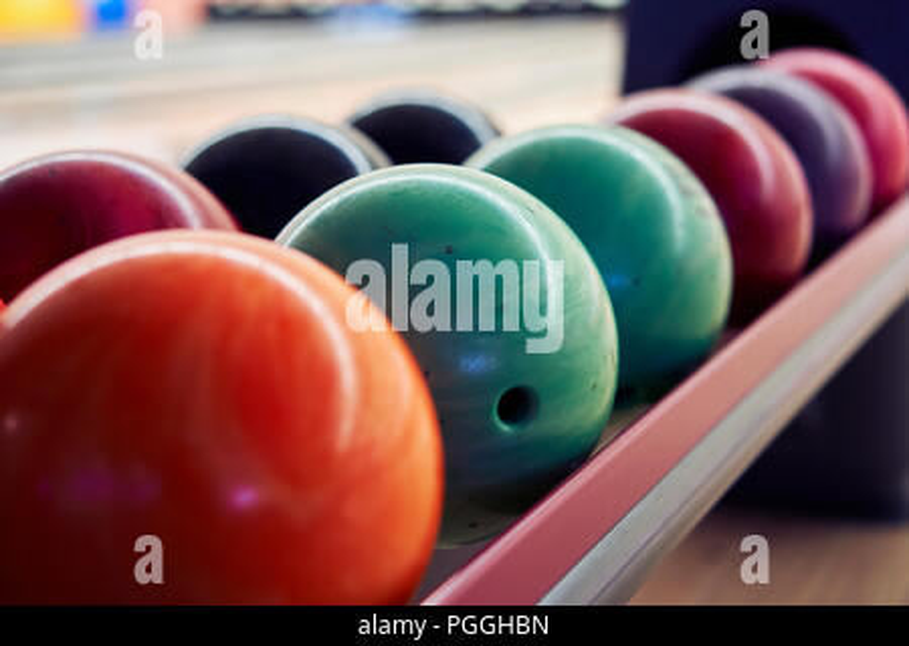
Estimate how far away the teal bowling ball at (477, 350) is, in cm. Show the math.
Opposite edges: (367, 172), (542, 496)
Physical span: about 28.2 cm
Span in the image = sqrt((542 - 367)^2 + (496 - 172)^2) = 368 px
Focal length: about 1310 px
Depth = focal length * physical span / span in the image = 1310 * 28.2 / 368 = 100.4 cm
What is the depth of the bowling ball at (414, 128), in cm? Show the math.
Opposite edges: (351, 127), (497, 127)
Physical span: about 18.1 cm
Span in the image = 497 - 351 = 146 px
Depth = focal length * physical span / span in the image = 1310 * 18.1 / 146 = 162.4 cm
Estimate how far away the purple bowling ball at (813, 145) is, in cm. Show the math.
Opposite edges: (716, 69), (859, 227)
Physical span: about 32.1 cm
Span in the image = sqrt((859 - 716)^2 + (227 - 69)^2) = 213 px
Depth = focal length * physical span / span in the image = 1310 * 32.1 / 213 = 197.4 cm
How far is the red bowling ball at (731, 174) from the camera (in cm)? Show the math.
Opposite edges: (642, 93), (773, 302)
Physical span: about 31.0 cm
Span in the image = sqrt((773 - 642)^2 + (302 - 93)^2) = 247 px
Depth = focal length * physical span / span in the image = 1310 * 31.0 / 247 = 164.4 cm
